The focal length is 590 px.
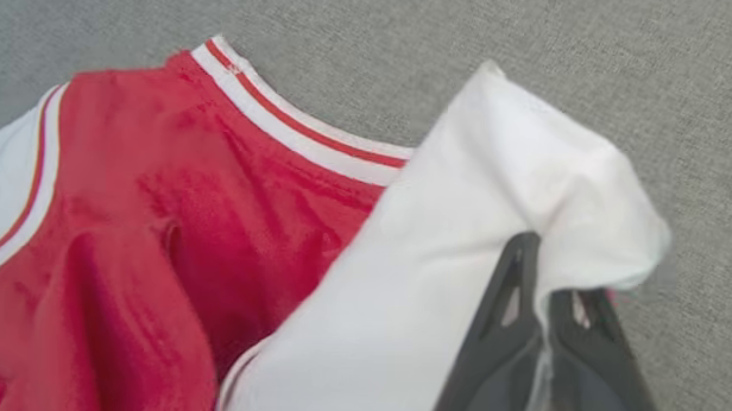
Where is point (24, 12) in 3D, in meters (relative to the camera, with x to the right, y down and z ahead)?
(-0.174, -0.101, 0.351)

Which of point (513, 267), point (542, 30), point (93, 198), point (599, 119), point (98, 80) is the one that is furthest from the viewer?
point (98, 80)

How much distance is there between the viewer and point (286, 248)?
0.715ft

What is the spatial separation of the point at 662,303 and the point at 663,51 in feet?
0.32

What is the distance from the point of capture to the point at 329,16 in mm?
267

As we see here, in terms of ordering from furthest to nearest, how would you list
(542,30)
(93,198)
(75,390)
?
(93,198) > (542,30) > (75,390)

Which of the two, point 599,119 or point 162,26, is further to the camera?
point 162,26

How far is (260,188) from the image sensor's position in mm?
236

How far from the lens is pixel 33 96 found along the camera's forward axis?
32.2 cm

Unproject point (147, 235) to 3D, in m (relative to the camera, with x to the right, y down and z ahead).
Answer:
(-0.057, 0.008, 0.176)

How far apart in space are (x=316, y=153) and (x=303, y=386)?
119 mm

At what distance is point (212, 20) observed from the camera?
0.29 metres

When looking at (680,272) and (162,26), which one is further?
(162,26)

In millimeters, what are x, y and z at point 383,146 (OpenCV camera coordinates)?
(7, -23, 230)

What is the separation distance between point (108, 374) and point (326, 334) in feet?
0.25

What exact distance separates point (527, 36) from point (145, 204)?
0.519ft

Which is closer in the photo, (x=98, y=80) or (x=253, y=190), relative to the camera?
(x=253, y=190)

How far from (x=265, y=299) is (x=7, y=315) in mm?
90

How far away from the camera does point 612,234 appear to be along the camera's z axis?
8.4cm

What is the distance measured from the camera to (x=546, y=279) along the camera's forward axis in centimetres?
8.4

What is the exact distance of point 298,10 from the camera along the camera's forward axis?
0.903 feet

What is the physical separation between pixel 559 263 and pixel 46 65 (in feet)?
1.02

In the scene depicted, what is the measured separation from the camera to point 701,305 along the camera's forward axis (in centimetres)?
16.7
